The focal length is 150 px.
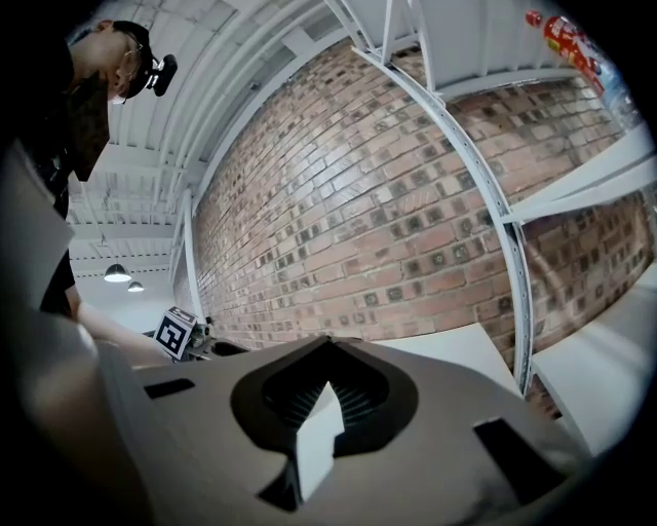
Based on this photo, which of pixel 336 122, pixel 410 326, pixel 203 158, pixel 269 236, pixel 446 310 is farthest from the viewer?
pixel 203 158

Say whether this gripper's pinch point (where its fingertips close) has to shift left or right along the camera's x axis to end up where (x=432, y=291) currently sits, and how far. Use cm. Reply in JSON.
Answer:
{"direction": "right", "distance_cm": 30.4}

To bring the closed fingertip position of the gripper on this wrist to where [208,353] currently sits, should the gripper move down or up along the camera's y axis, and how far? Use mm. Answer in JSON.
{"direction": "down", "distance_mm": 118}

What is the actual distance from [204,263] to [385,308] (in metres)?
1.856

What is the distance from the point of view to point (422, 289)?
1.352 feet

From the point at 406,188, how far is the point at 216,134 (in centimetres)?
223.1

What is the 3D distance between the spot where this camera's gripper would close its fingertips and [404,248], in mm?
411

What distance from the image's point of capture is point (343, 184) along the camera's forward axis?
1.735 feet

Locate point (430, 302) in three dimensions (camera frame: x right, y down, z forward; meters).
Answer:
(0.295, 0.121, 0.399)

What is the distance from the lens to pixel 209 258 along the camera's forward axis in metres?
1.337

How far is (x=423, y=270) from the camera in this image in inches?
16.09

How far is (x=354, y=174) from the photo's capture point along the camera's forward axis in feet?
1.645

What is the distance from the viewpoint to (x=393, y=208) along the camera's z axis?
0.443m

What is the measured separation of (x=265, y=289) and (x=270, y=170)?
25.83 inches

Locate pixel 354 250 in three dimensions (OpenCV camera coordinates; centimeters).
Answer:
(8.4, -3.7, 52.1)

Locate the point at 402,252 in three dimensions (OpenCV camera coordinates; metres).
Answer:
(0.218, -0.026, 0.438)

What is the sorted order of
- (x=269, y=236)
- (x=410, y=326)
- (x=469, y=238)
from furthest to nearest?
(x=269, y=236) > (x=410, y=326) > (x=469, y=238)

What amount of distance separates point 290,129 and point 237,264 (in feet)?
2.921

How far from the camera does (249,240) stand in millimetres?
871

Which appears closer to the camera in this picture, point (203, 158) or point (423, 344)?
point (423, 344)

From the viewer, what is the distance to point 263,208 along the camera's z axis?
787mm

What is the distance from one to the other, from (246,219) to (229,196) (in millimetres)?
384

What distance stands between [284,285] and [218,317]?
3.992 ft

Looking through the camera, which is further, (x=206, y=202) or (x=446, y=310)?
(x=206, y=202)

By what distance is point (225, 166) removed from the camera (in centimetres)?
110.0

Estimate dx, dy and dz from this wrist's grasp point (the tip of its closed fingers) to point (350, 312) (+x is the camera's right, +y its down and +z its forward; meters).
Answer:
(0.082, 0.134, 0.435)

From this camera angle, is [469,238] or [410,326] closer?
[469,238]
